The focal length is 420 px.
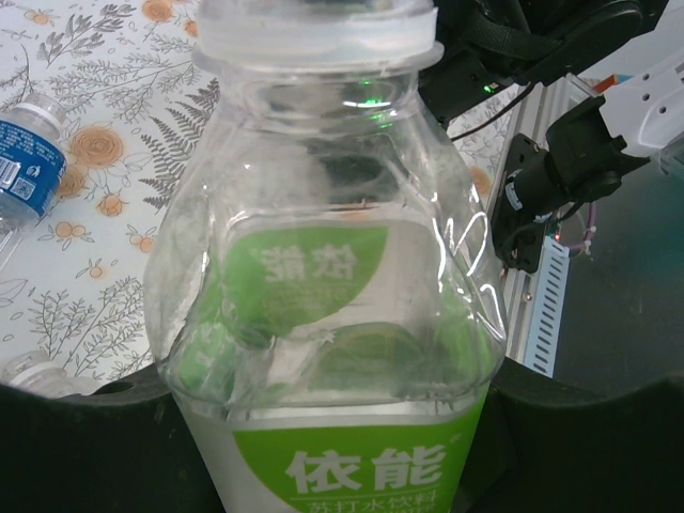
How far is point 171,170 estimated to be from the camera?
1.225 ft

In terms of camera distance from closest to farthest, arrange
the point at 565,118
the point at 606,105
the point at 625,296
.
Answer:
the point at 606,105, the point at 565,118, the point at 625,296

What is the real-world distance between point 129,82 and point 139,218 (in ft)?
0.458

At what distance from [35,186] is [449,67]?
0.283 m

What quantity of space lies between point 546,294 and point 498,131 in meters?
0.227

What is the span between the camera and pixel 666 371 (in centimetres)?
52.1

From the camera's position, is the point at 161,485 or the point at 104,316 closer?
the point at 161,485

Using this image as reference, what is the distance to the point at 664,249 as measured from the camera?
0.613 meters

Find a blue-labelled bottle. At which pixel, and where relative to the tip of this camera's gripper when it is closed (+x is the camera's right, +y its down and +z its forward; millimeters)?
(27,166), offset (-210, -80, 129)

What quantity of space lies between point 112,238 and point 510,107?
49.2 cm

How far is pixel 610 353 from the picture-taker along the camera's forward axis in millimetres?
497

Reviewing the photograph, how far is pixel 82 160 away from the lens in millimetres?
347

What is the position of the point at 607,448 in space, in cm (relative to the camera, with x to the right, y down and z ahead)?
(2.1, 1.5, 3.2)

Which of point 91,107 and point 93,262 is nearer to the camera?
point 93,262

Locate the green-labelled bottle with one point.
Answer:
[331, 267]

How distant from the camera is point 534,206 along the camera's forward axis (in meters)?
0.490

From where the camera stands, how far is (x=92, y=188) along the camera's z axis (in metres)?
0.342

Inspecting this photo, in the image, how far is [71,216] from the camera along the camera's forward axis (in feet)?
1.080

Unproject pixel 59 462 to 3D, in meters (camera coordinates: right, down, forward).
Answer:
(-0.023, 0.017, 0.034)
